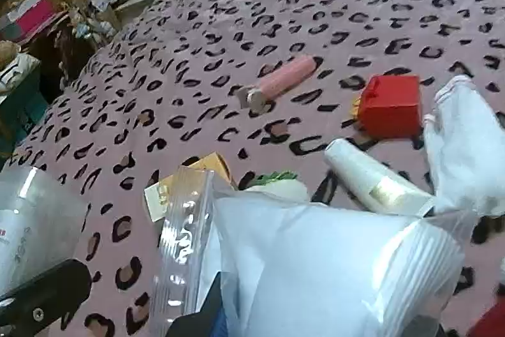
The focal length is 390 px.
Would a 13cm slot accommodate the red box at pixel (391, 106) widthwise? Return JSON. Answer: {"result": true}
